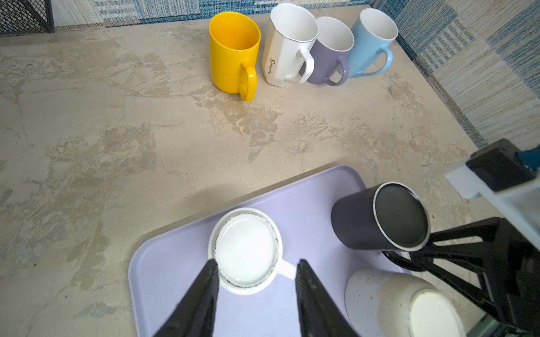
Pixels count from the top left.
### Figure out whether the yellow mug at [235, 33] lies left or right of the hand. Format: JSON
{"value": "left"}

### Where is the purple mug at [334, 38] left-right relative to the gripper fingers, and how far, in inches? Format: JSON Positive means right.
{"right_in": 6.4}

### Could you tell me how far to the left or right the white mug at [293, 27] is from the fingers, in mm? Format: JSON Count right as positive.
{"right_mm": 68}

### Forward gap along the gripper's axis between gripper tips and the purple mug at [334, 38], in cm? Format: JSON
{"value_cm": 39.7}

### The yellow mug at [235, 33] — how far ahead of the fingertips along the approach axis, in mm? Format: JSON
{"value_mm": 328}

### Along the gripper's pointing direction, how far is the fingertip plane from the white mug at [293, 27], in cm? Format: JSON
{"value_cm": 34.8}

